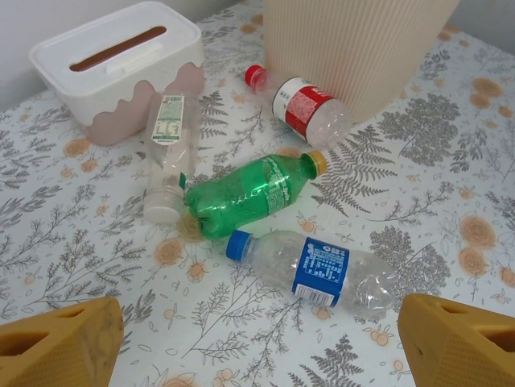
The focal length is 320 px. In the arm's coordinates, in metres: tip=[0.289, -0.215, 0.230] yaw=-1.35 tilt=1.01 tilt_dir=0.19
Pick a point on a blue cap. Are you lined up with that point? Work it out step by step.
Blue cap: pixel (240, 238)
Where the gripper would land if it went straight down: (253, 367)
Gap right in the picture ≈ -0.013 m
Gap up in the picture ≈ 0.111 m
Picture right, in the arm's axes = (cos(yaw), sin(yaw)) = (cos(-1.35), sin(-1.35)) = (0.219, -0.976)
Picture up, in the arm's axes = (-sin(yaw), cos(yaw)) = (0.976, 0.219)
Move = gap right × picture right + gap up × picture up = -0.013 × (0.219, -0.976) + 0.111 × (0.976, 0.219) = (0.105, 0.037) m
Goal = tip + move = (0.289, -0.215) + (0.105, 0.037) = (0.394, -0.178) m
Length of the move = √(0.105² + 0.037²) = 0.111 m
Lined up (within 0.02 m)? 0.111 ≥ 0.02, so no
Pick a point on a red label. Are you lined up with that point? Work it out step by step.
Red label: pixel (306, 101)
Where the gripper would land if it went straight down: (253, 367)
Gap right in the picture ≈ 0.064 m
Gap up in the picture ≈ 0.273 m
Picture right, in the arm's axes = (cos(yaw), sin(yaw)) = (cos(-1.35), sin(-1.35)) = (0.219, -0.976)
Picture up, in the arm's axes = (-sin(yaw), cos(yaw)) = (0.976, 0.219)
Move = gap right × picture right + gap up × picture up = 0.064 × (0.219, -0.976) + 0.273 × (0.976, 0.219) = (0.280, -0.003) m
Goal = tip + move = (0.289, -0.215) + (0.280, -0.003) = (0.569, -0.218) m
Length of the move = √(0.280² + (-0.003)²) = 0.280 m
Lined up (within 0.02 m)? 0.280 ≥ 0.02, so no
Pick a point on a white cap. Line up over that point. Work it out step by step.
White cap: pixel (163, 205)
Where the gripper would land if it went straight down: (253, 367)
Gap right in the picture ≈ -0.091 m
Gap up in the picture ≈ 0.146 m
Picture right, in the arm's axes = (cos(yaw), sin(yaw)) = (cos(-1.35), sin(-1.35)) = (0.219, -0.976)
Picture up, in the arm's axes = (-sin(yaw), cos(yaw)) = (0.976, 0.219)
Move = gap right × picture right + gap up × picture up = -0.091 × (0.219, -0.976) + 0.146 × (0.976, 0.219) = (0.123, 0.121) m
Goal = tip + move = (0.289, -0.215) + (0.123, 0.121) = (0.412, -0.094) m
Length of the move = √(0.123² + 0.121²) = 0.173 m
Lined up before the move (within 0.02 m)? 0.173 ≥ 0.02, so no
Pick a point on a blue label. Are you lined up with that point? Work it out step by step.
Blue label: pixel (320, 273)
Where the gripper would land if it went straight down: (253, 367)
Gap right in the picture ≈ 0.059 m
Gap up in the picture ≈ 0.069 m
Picture right, in the arm's axes = (cos(yaw), sin(yaw)) = (cos(-1.35), sin(-1.35)) = (0.219, -0.976)
Picture up, in the arm's axes = (-sin(yaw), cos(yaw)) = (0.976, 0.219)
Move = gap right × picture right + gap up × picture up = 0.059 × (0.219, -0.976) + 0.069 × (0.976, 0.219) = (0.080, -0.042) m
Goal = tip + move = (0.289, -0.215) + (0.080, -0.042) = (0.369, -0.257) m
Length of the move = √(0.080² + (-0.042)²) = 0.090 m
Lined up (within 0.02 m)? 0.090 ≥ 0.02, so no
